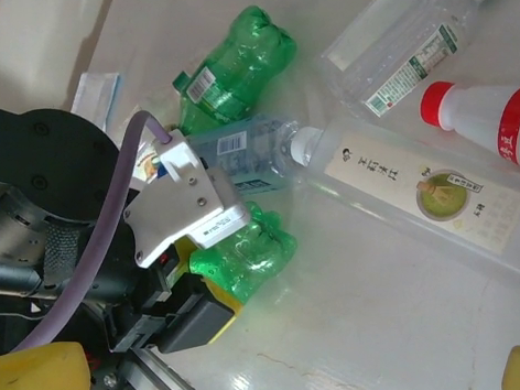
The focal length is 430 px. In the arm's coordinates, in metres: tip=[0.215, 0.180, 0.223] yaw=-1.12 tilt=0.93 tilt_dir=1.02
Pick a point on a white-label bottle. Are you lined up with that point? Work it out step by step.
White-label bottle: at (420, 20)
Where the gripper would land if lowered straight down: (501, 344)
Offset right in the picture ≈ -0.015 m
Offset up in the picture ≈ 0.205 m
Picture right, in the arm's axes = (cos(yaw), sin(yaw)) = (cos(-1.12), sin(-1.12)) = (0.436, -0.900)
Picture up, in the arm's axes = (-sin(yaw), cos(yaw)) = (0.900, 0.436)
Move = offset right * picture right + offset up * picture up = -0.015 * (0.436, -0.900) + 0.205 * (0.900, 0.436) = (0.178, 0.103) m
New position = tip + move = (0.215, 0.180) + (0.178, 0.103) = (0.393, 0.283) m
Distance to move = sqrt(0.178^2 + 0.103^2) = 0.206 m
Lined up (within 0.02 m)? 0.206 >= 0.02, so no
